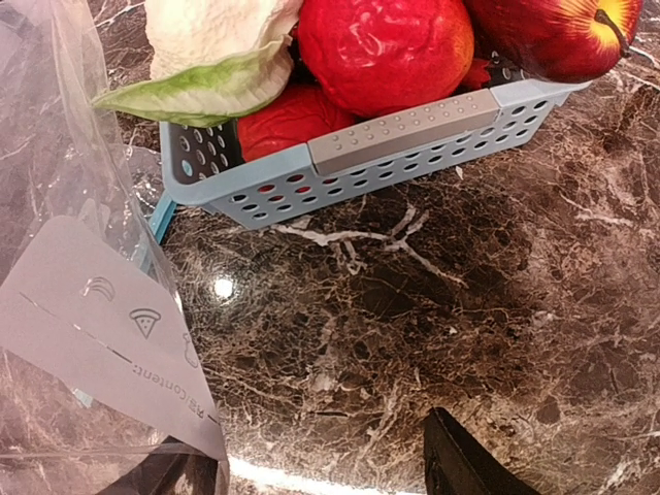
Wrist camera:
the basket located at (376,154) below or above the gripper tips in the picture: above
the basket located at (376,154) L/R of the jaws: right
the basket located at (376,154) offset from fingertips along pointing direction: 8 centimetres
